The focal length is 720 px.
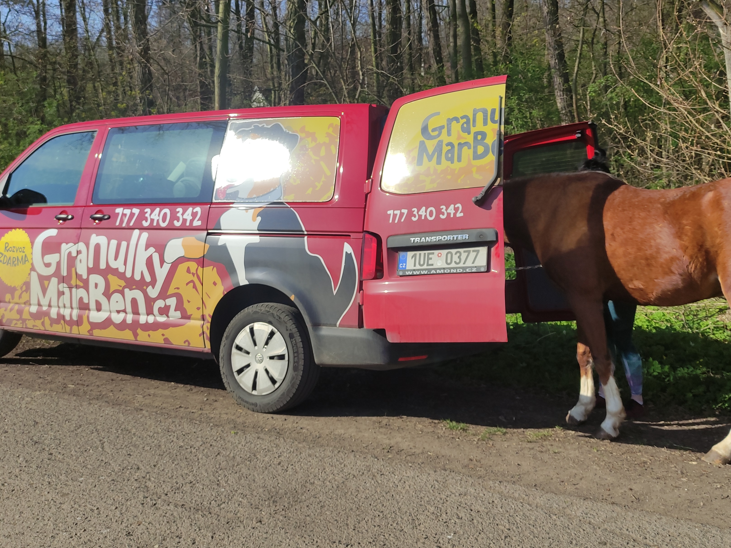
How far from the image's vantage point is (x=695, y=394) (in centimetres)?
522

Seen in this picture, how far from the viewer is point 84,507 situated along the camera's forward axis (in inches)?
136

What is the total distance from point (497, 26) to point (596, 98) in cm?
527

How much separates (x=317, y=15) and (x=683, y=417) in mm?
8697

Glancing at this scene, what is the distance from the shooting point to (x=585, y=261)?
14.6ft

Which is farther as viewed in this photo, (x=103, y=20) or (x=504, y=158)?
(x=103, y=20)

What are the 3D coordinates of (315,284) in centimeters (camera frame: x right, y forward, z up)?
(-32, 468, -7)

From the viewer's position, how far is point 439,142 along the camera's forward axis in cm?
434

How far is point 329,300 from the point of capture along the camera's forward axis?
4.64 metres

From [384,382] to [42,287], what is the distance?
284cm

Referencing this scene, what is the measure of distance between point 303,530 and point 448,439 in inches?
59.8

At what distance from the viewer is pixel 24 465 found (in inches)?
159

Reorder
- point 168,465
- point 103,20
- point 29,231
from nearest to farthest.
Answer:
1. point 168,465
2. point 29,231
3. point 103,20

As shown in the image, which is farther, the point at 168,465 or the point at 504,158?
the point at 504,158

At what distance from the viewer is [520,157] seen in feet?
17.2

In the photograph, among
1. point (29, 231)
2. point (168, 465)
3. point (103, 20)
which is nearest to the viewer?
point (168, 465)

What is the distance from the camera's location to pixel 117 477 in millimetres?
3846

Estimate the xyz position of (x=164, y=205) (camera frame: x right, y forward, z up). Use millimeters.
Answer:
(-1447, 5316, 491)

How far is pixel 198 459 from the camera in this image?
4122mm

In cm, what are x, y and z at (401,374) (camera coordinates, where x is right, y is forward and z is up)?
(32, 627, -87)

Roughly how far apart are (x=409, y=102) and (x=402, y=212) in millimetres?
729

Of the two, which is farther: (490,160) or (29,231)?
(29,231)

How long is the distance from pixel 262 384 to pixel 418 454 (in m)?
1.29
